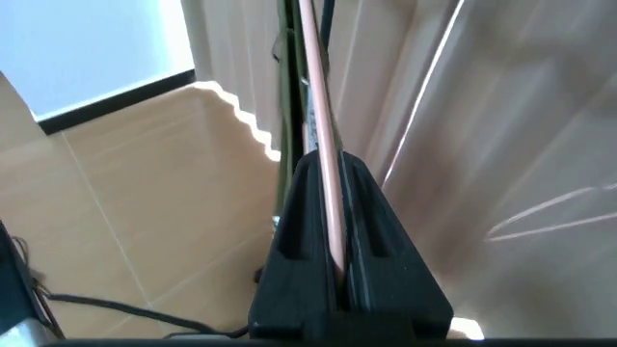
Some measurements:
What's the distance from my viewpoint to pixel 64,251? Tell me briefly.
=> Around 1200 mm.
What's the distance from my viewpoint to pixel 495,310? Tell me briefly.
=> Around 1005 mm.
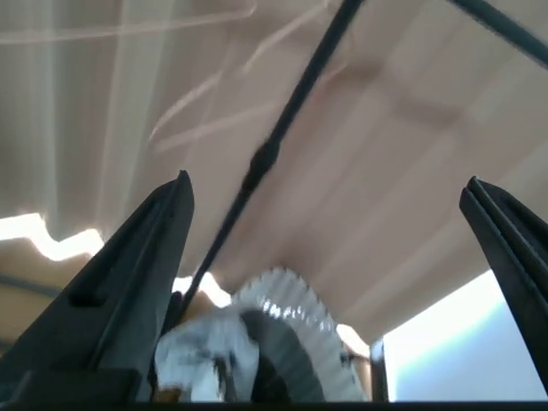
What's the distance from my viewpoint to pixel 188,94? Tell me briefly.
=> Around 788 mm.
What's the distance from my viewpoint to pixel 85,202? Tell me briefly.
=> Around 1070 mm.
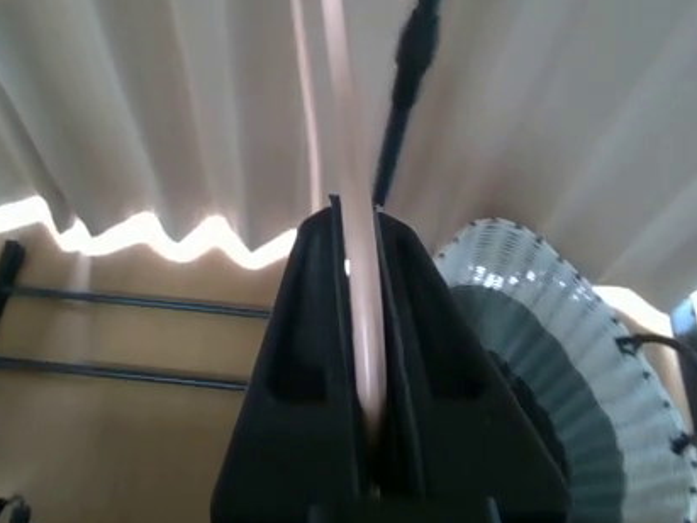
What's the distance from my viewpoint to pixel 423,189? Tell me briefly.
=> Around 1125 mm.
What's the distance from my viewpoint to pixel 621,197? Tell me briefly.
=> Around 1045 mm.
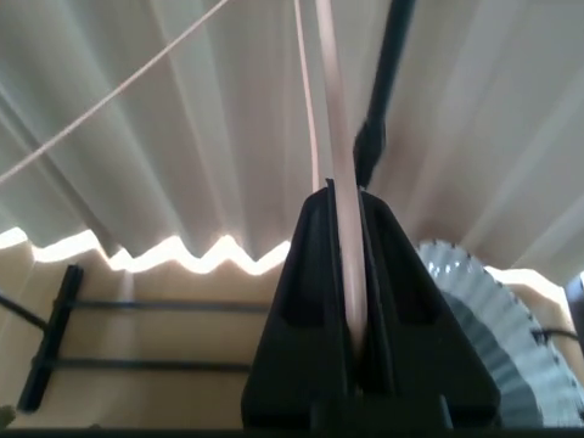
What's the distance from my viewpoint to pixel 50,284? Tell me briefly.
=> Around 1138 mm.
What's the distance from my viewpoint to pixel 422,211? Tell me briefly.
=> Around 1056 mm.
